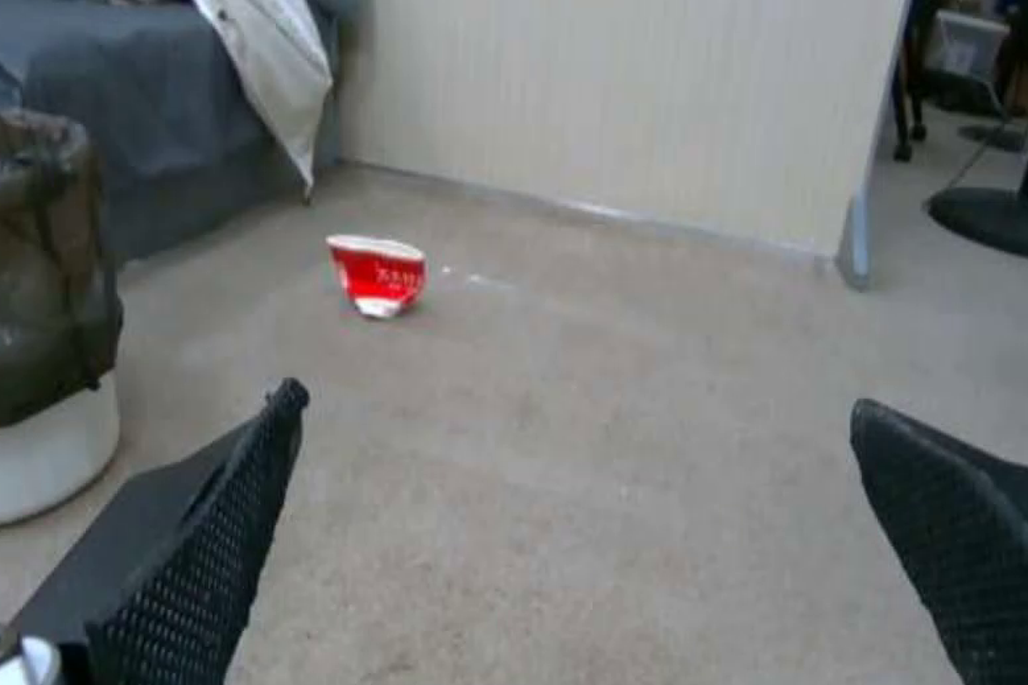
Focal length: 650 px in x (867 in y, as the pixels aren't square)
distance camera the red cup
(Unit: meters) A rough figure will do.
1.00
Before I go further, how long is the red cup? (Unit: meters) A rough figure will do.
0.14
